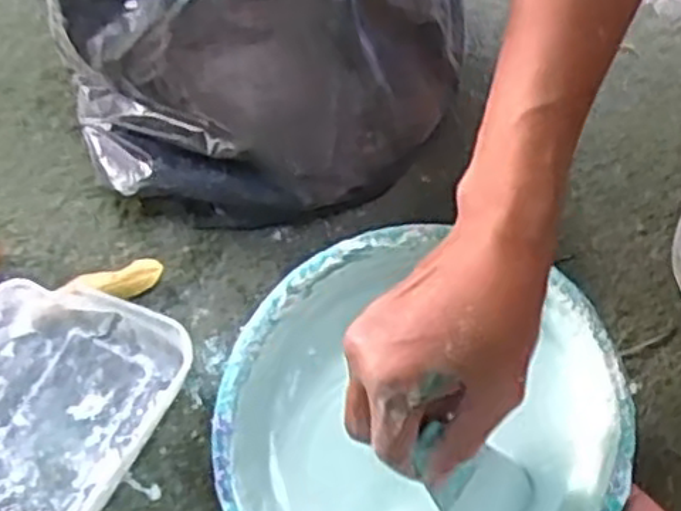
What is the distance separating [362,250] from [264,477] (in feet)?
0.404

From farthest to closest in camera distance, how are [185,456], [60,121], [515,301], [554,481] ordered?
[60,121] → [185,456] → [554,481] → [515,301]

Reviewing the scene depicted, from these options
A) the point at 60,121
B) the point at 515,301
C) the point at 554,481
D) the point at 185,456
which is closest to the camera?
the point at 515,301

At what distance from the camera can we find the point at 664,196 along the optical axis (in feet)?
1.709

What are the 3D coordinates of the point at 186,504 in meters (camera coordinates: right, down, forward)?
(-0.081, 0.137, 0.504)

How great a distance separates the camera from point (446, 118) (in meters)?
0.532

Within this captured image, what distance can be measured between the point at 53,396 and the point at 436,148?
0.264 m

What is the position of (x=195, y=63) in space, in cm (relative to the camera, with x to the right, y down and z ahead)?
(-7.0, -9.6, 45.7)

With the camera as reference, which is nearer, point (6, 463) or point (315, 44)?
point (315, 44)

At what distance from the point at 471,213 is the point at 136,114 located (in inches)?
10.07

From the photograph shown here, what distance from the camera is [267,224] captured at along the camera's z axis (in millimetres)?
550

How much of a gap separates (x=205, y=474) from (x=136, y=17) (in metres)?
0.248

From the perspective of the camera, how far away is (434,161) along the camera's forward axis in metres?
0.546

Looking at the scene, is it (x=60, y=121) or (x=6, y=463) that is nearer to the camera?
(x=6, y=463)

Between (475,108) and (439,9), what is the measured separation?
100 millimetres

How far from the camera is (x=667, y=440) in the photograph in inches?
18.22

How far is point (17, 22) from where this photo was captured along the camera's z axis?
0.651m

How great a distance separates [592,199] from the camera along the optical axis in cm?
52.5

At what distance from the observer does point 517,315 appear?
360 millimetres

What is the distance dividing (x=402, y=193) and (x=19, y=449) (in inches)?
10.31

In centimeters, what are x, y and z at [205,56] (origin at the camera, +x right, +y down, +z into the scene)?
(-6.4, -9.9, 45.3)

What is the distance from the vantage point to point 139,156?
54.1cm
